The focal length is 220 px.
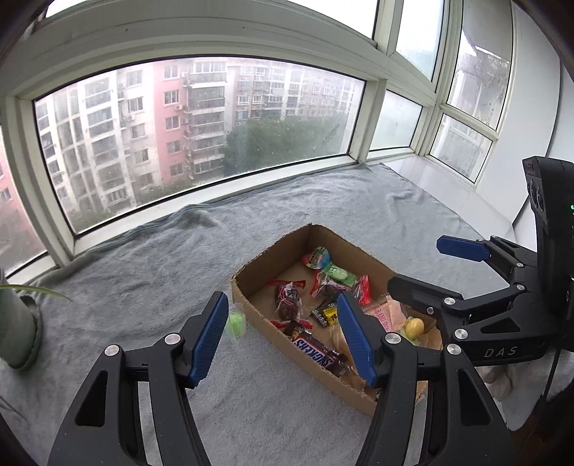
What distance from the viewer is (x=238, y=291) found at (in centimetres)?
23.7

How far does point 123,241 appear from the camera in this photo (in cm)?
33.6

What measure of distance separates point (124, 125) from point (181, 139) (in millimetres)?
122

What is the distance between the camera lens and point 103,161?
276 mm

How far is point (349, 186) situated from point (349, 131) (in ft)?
0.79

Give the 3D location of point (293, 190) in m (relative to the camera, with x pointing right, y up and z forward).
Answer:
(0.026, 0.116, 0.533)

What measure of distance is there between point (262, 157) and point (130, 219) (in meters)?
0.34

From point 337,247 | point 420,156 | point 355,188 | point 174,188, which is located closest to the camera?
point 337,247

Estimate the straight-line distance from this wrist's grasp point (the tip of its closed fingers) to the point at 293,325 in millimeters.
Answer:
136

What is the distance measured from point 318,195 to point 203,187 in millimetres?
274

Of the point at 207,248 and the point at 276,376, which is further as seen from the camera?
the point at 207,248

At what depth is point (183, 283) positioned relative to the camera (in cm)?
30.4

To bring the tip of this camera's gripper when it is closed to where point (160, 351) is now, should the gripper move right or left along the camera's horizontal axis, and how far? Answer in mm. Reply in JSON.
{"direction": "left", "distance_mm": 45}

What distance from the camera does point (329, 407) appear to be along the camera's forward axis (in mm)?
199

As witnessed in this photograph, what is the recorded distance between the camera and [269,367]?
9.16 inches

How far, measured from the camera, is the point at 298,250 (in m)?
0.35

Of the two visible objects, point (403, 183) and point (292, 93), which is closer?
point (292, 93)

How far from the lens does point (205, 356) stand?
7.5cm

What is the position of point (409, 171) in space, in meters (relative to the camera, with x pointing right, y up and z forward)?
(0.557, 0.296, 0.826)

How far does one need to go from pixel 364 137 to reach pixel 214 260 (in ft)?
2.09

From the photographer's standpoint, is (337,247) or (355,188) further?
(355,188)

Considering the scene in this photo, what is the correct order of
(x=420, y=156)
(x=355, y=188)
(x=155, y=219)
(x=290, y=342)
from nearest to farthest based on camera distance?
(x=290, y=342), (x=155, y=219), (x=355, y=188), (x=420, y=156)

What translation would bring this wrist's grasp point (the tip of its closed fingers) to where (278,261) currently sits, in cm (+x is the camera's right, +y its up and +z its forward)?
(-0.6, 0.2, 18.9)

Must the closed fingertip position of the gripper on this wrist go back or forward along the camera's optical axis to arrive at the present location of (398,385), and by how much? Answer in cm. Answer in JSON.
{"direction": "back", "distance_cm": 8.1}

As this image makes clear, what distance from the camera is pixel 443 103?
0.85 m

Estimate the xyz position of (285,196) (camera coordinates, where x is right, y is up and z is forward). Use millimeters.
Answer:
(6, 97, 508)

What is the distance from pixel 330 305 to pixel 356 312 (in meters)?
0.21
